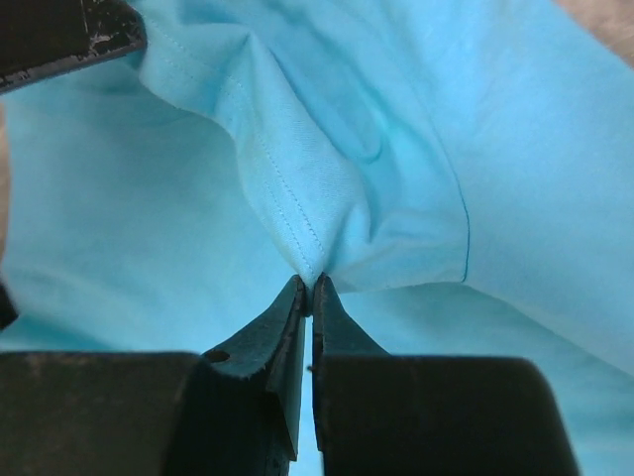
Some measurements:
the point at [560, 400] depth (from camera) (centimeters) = 21.2
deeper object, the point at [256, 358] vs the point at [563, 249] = point at [563, 249]
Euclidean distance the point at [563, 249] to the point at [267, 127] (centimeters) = 14.7
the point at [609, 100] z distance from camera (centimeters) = 16.8
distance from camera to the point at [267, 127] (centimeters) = 14.8
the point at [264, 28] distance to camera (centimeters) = 18.2
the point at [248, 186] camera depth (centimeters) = 15.6
